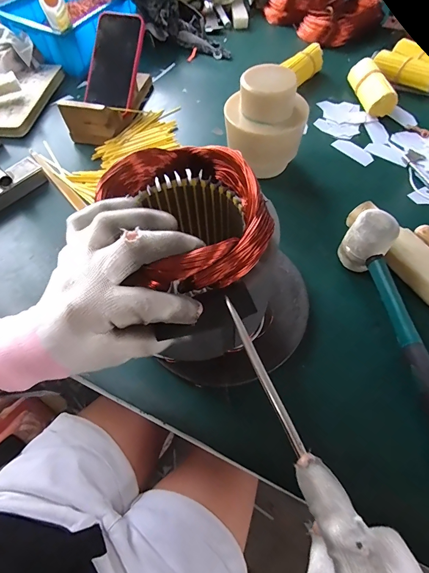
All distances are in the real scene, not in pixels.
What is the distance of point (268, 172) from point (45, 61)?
547 millimetres

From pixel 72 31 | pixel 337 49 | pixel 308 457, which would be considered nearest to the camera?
pixel 308 457

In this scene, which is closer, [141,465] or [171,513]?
[171,513]

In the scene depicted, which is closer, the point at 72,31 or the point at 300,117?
the point at 300,117

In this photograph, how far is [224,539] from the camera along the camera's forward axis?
1.399 feet

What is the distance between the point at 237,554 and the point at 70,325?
421 mm

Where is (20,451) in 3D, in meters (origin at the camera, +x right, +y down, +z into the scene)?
(-0.283, 0.240, 0.480)

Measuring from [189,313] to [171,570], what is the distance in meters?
0.368

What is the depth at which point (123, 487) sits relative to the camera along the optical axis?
0.464m

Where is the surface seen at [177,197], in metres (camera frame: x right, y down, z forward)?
(-0.035, -0.083, 0.309)

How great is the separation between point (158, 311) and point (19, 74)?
698mm

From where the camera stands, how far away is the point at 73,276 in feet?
0.670

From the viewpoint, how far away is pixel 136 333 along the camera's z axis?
8.83 inches

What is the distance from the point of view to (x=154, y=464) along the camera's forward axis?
0.527 meters

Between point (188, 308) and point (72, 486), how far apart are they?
0.372 meters

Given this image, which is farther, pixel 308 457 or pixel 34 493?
pixel 34 493

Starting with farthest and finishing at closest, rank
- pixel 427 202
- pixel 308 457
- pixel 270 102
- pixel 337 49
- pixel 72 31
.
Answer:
1. pixel 337 49
2. pixel 72 31
3. pixel 427 202
4. pixel 270 102
5. pixel 308 457

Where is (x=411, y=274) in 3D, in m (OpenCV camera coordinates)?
(0.228, -0.014, 0.382)

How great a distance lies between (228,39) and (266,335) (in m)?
0.701

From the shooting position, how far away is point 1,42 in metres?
0.617

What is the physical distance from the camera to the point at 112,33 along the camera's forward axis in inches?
21.71

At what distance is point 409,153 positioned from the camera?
0.515m

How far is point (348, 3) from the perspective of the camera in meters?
0.728
